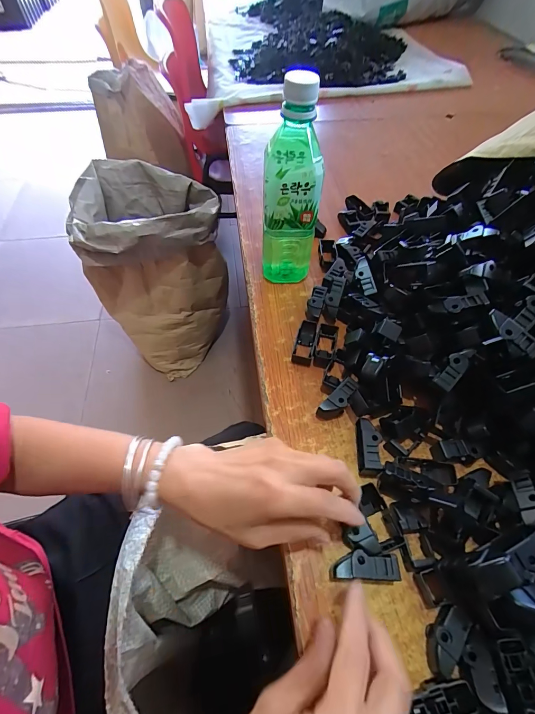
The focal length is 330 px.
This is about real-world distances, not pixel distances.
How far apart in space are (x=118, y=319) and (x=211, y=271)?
32.3cm

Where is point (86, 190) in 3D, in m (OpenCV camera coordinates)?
(-0.431, -0.398, 0.777)

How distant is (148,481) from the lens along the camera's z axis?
24.1 cm

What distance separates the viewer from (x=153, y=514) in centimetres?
33.2

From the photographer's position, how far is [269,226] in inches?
14.41

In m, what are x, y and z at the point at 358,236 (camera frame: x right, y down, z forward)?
(0.128, -0.169, 0.458)

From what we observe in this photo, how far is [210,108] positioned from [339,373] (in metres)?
0.697

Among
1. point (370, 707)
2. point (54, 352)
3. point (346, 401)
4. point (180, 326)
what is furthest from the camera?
point (54, 352)

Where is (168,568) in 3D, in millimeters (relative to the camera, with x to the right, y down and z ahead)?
(-113, 242, 372)

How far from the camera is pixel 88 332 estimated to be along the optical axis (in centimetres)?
112.8

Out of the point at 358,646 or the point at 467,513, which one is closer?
the point at 358,646

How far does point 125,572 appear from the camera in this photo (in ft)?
0.941

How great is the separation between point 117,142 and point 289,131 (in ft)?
2.804

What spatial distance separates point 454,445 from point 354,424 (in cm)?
9.1

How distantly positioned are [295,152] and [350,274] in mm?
154

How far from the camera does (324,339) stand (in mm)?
386

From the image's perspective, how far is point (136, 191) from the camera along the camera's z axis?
82.9 cm

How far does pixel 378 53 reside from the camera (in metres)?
0.840

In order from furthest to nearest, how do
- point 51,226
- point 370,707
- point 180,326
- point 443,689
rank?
point 51,226
point 180,326
point 443,689
point 370,707

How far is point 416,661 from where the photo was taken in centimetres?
23.1

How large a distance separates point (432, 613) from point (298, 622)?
0.334 feet

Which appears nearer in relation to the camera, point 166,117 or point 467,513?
point 467,513
